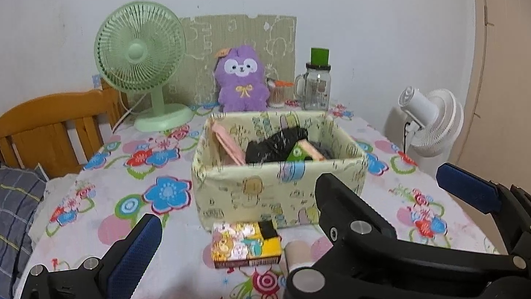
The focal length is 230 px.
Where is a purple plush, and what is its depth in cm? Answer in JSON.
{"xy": [240, 80], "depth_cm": 57.2}
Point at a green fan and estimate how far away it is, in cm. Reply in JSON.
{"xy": [141, 64], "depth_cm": 40.9}
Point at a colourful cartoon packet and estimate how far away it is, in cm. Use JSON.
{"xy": [246, 244], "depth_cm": 22.4}
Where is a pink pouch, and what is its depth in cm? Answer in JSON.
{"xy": [227, 144], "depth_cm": 32.2}
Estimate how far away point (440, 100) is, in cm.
61.9
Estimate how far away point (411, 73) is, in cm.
74.6
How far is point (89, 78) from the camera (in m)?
0.581
